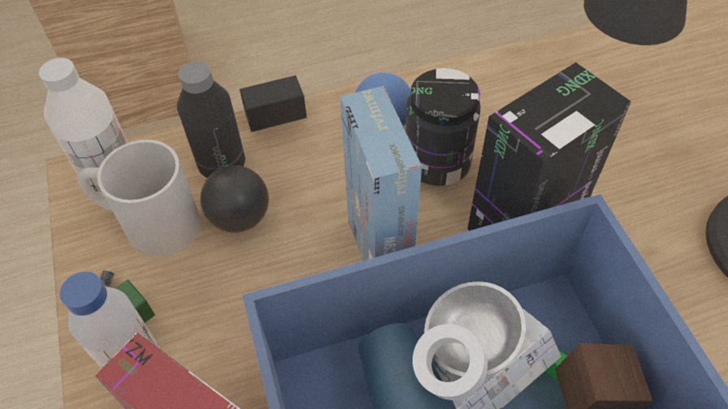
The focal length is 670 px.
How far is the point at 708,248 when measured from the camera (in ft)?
2.144

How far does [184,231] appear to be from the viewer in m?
0.655

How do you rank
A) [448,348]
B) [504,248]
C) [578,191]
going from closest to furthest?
[448,348] < [504,248] < [578,191]

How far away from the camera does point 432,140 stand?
0.649m

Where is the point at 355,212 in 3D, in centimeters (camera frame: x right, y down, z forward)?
(-0.8, 0.7, 62.2)

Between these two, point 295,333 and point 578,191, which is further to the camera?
point 578,191

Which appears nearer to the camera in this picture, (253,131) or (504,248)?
(504,248)

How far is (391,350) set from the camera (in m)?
0.521

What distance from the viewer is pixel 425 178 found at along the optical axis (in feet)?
2.294

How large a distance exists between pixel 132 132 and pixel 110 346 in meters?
1.494

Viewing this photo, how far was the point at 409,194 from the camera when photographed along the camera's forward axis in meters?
0.522

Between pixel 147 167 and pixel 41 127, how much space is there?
1457mm

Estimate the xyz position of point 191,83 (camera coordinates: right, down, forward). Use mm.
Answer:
(-160, -112, 622)

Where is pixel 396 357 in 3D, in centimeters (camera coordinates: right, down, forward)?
(2.5, 11.8, 51.6)

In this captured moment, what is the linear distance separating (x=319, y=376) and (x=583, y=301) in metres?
0.250

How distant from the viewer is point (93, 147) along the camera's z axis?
64.4 cm

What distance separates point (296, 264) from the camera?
2.159 feet

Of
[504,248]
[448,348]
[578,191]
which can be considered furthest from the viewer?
[578,191]

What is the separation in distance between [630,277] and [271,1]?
1.933 m

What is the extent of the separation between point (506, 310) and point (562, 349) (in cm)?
11.1

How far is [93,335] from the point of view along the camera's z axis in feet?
1.659

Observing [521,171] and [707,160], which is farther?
[707,160]

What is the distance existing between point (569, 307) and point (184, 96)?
16.23 inches
